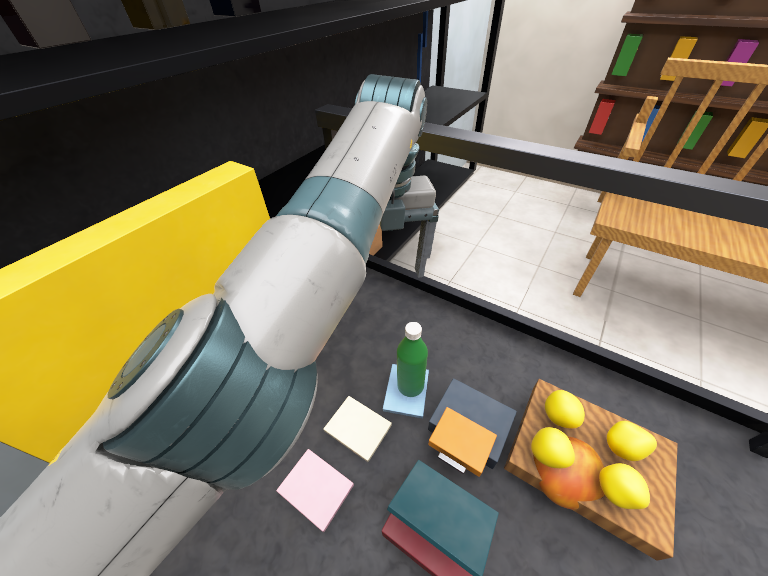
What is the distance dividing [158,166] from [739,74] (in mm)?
2603

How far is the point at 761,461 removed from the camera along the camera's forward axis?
0.715m

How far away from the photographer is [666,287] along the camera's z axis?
230.7cm

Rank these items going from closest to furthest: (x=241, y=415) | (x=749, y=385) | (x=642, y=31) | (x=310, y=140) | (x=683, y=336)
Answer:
(x=241, y=415)
(x=310, y=140)
(x=749, y=385)
(x=683, y=336)
(x=642, y=31)

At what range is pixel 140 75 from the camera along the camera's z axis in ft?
1.922

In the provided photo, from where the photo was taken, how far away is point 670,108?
2.304 metres

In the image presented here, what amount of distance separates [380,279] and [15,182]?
0.960 metres

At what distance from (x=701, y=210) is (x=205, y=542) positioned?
105.4 cm

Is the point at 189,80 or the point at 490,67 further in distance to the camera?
the point at 490,67

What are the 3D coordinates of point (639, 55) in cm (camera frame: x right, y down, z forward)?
(172.8, -157.3, 223.0)

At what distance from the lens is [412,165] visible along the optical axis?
0.419 m

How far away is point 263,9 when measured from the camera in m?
1.104

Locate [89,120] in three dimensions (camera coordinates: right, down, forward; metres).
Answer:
(-0.753, -0.428, 0.842)

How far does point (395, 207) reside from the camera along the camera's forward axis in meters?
0.430

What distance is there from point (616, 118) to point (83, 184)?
3.197 meters

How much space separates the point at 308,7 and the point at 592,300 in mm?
2273

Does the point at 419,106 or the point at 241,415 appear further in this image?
the point at 419,106

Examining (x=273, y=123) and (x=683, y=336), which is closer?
(x=273, y=123)

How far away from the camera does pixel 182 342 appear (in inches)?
6.70

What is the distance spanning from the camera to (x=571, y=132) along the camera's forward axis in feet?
10.034

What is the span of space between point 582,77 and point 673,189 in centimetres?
303.8

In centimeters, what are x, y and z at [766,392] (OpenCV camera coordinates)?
(203.2, 55.5, 175.1)

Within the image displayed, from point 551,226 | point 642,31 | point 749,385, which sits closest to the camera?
point 749,385
